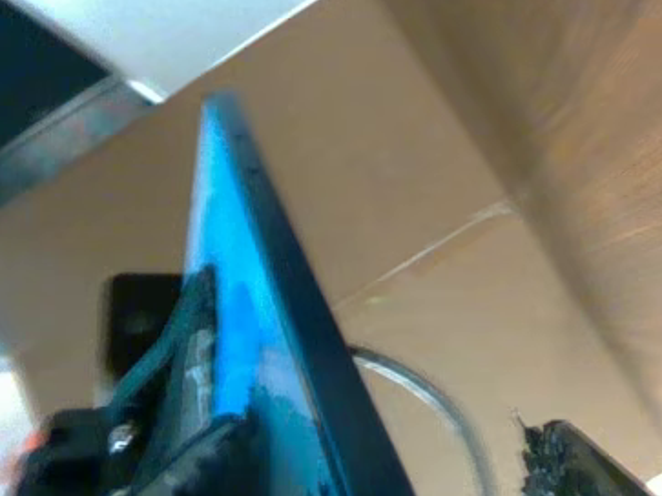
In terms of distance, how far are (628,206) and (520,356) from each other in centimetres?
41.2

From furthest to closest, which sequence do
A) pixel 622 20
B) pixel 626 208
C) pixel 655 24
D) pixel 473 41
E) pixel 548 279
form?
pixel 548 279 > pixel 473 41 > pixel 626 208 > pixel 622 20 > pixel 655 24

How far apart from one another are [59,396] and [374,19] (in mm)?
745

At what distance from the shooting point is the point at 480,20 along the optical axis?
50.4 centimetres

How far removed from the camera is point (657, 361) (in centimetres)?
58.2

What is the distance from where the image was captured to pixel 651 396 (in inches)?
27.30

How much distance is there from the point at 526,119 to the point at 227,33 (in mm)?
532

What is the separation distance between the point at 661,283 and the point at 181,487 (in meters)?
0.472

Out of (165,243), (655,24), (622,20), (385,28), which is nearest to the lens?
(655,24)

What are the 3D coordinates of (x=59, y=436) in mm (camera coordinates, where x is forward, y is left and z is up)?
(196, 83, -58)

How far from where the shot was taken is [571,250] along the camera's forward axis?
2.149 feet

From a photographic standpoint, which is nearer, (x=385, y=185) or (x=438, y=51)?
(x=438, y=51)

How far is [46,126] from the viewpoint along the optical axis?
3.424 feet

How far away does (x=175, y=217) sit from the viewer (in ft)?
3.035

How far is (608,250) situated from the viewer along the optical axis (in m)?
0.529

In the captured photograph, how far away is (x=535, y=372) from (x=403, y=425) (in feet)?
0.636

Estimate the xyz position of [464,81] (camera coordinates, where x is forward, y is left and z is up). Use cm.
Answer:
(67.7, -15.7, 19.6)

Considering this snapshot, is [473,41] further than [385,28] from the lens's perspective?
No

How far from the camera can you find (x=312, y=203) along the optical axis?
0.871 metres

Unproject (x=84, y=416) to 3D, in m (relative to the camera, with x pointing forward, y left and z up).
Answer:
(0.198, 0.076, -0.053)

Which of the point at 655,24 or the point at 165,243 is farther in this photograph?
the point at 165,243

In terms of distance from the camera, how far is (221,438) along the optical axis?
0.085m

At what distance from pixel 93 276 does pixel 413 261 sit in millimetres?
494
